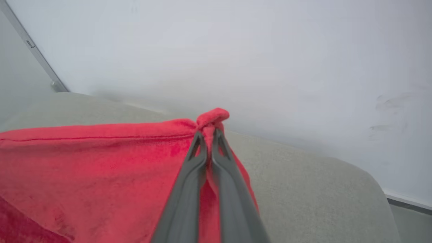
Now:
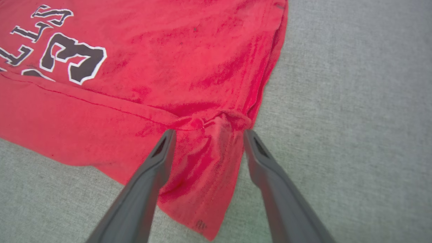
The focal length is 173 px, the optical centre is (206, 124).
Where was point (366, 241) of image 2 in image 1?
out of view
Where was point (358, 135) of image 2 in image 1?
out of view
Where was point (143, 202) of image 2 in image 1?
on the gripper
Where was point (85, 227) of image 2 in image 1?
out of view
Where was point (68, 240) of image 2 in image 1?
out of view
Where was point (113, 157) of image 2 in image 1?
out of view
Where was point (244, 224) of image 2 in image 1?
out of view
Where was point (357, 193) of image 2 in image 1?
out of view
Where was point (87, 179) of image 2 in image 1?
out of view
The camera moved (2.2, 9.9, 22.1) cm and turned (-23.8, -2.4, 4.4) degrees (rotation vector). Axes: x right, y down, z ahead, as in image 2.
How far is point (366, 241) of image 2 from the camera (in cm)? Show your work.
Same point in image 1: out of view, so can't triangulate
Depth ≈ 10.4 cm
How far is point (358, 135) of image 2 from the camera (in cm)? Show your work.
Same point in image 1: out of view, so can't triangulate
Depth ≈ 12.5 cm
